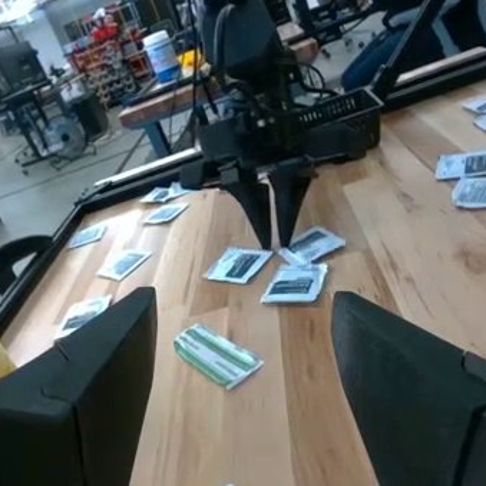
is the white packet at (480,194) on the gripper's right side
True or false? True
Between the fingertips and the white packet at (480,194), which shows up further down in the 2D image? The fingertips
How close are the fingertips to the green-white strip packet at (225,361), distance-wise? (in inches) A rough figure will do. 10 inches
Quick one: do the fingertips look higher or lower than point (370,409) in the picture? Higher
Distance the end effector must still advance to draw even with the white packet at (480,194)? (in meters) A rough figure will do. 0.33 meters
